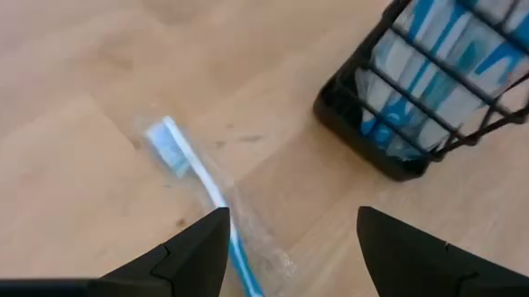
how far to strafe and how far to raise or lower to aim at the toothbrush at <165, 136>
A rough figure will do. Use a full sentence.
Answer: Pointing the fingers straight at the toothbrush at <165, 136> calls for a shift of 0.07 m left and 0.01 m up.
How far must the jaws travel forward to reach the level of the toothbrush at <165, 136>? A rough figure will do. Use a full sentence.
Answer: Only counting the approach direction, the toothbrush at <165, 136> is forward of the fingertip plane by 0.06 m.
